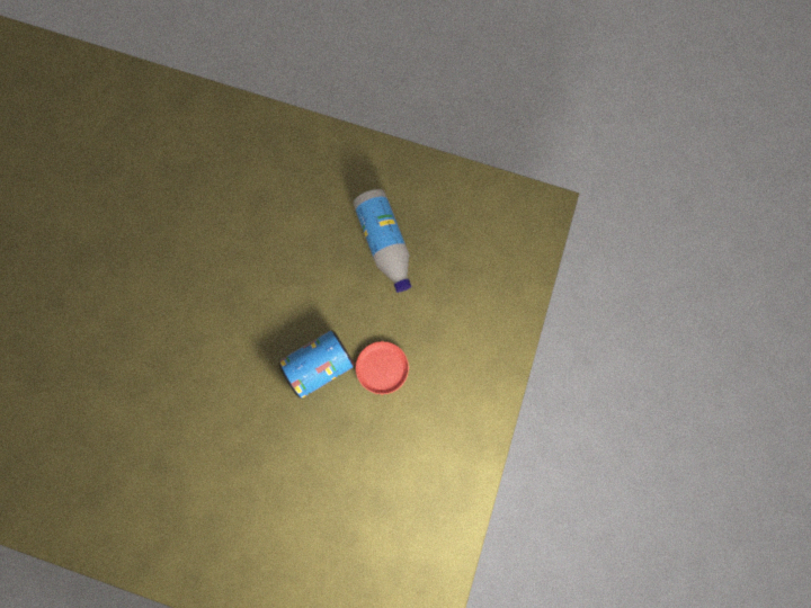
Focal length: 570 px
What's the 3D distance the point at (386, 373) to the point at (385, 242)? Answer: 9.1 inches
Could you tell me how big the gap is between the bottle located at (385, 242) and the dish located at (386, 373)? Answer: 3.6 inches
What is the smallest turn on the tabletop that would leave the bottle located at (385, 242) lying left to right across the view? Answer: 70°
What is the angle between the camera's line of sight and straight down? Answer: 14°
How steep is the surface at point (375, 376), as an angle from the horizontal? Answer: 0°
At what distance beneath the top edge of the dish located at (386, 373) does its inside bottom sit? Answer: 0.5 inches
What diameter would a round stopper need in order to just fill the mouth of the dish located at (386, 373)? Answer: 3.5 inches
